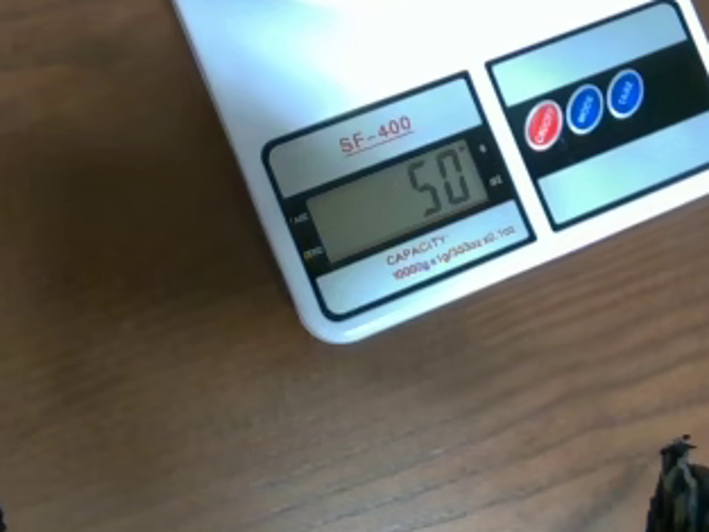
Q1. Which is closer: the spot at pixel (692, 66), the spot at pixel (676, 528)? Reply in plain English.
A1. Going with the spot at pixel (676, 528).

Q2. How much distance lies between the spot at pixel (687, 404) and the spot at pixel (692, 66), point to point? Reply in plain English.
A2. Just about 0.105 m.

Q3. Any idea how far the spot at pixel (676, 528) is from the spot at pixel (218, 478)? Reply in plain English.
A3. Best guess: 0.144 m.

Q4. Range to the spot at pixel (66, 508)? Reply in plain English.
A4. 0.208 m from the camera.

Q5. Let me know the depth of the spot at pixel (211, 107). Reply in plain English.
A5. Somewhere near 0.233 m.

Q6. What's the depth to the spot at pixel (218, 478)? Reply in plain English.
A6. 0.214 m or so.

